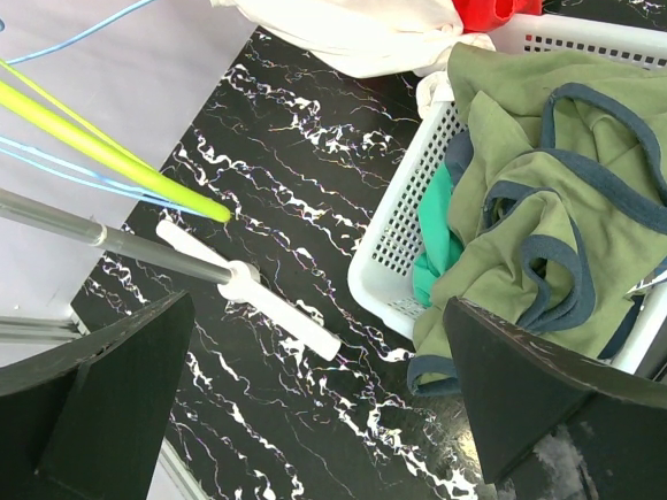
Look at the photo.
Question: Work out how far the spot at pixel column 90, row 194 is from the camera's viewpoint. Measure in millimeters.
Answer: 713 millimeters

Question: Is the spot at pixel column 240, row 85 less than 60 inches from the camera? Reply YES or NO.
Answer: YES

